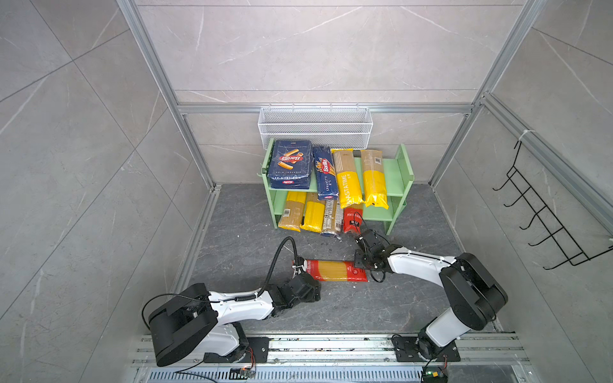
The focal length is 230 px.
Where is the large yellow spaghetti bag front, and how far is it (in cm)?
(314, 211), 92.0 cm
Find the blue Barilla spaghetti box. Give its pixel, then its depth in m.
(326, 176), 0.818 m
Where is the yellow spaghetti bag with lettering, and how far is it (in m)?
(350, 191), 0.778 m
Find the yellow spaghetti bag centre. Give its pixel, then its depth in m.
(374, 183), 0.805 m
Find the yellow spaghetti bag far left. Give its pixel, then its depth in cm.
(291, 218), 90.2 cm
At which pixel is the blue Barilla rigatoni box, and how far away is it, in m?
(290, 165), 0.826 m
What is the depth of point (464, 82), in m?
0.874
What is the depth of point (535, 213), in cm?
70.3
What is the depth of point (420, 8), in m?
0.709
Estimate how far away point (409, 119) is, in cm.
98.9
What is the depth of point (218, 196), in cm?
119.1
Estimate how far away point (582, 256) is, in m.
0.578
